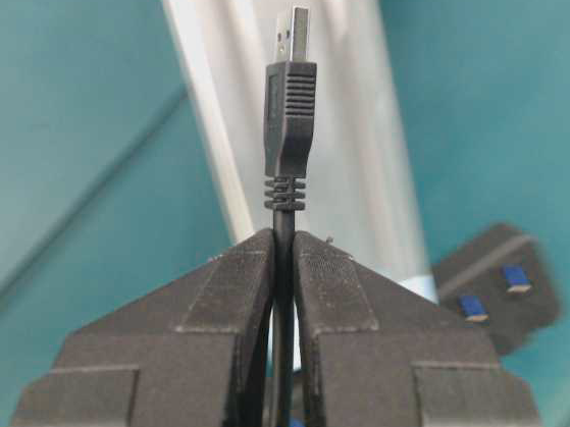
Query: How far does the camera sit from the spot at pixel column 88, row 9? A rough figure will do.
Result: ~220 millimeters
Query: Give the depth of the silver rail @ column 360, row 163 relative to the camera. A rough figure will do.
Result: ~250 millimeters
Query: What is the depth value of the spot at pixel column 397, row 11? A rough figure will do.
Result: ~249 millimeters
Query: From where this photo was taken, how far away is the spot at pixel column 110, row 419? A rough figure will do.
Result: ~69 millimeters
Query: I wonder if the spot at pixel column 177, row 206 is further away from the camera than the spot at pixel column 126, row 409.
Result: yes
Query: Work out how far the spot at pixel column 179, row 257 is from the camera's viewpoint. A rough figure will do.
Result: ~244 millimeters
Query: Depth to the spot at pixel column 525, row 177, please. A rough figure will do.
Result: ~280 millimeters
